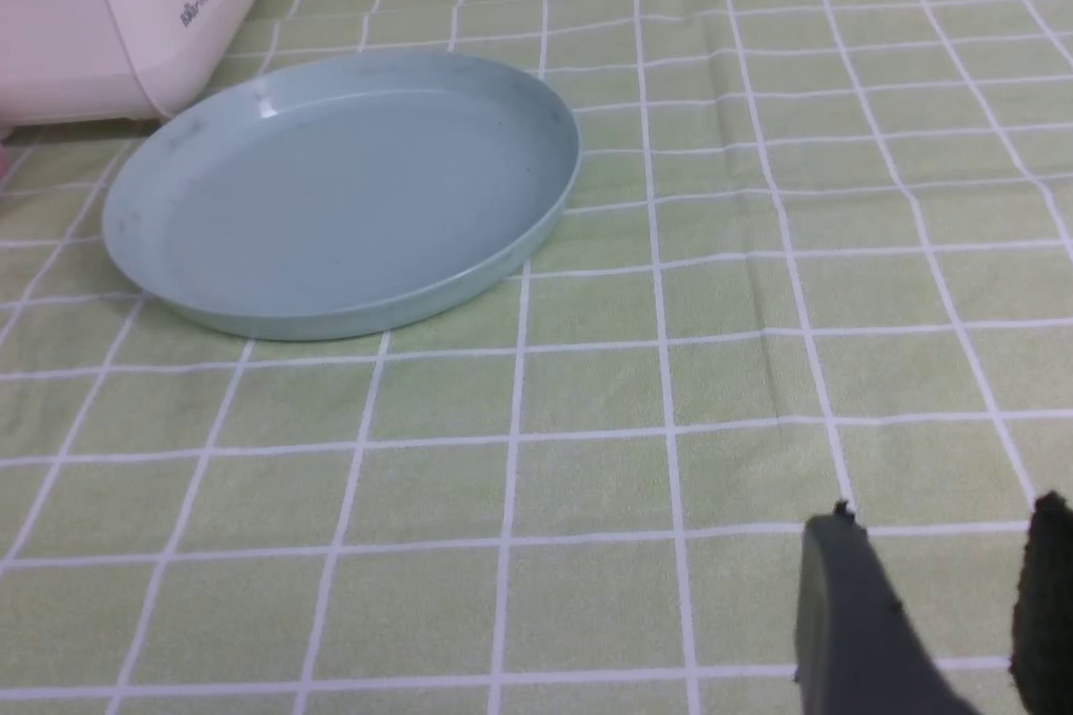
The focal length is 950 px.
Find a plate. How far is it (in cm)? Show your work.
Location: (349, 190)
Endpoints: (108, 251), (580, 142)
Size in the image = √((580 - 108)² + (251 - 142)²) = 484 px
True size ≈ 18.4 cm
Depth = focal length × true size / size in the image = 950 × 18.4 / 484 = 36.1 cm
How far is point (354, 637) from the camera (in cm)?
24.7
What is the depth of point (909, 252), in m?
0.34
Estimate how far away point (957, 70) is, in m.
0.43
